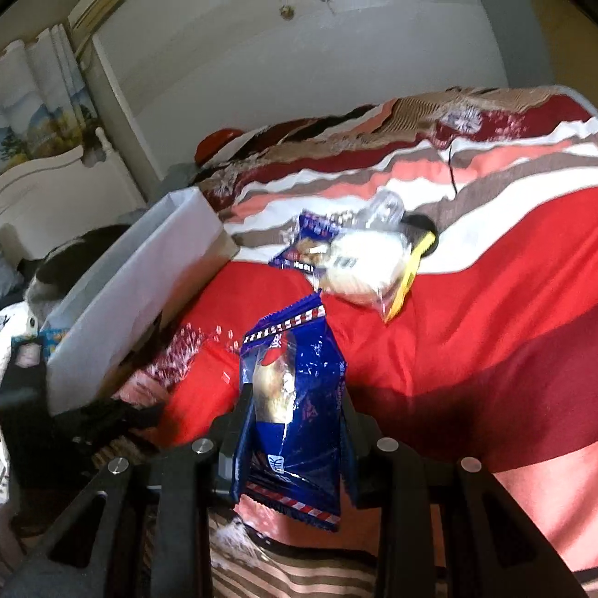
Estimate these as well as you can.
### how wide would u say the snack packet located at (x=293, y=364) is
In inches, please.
About 1.2in.

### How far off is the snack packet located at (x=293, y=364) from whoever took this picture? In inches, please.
About 4.1in.

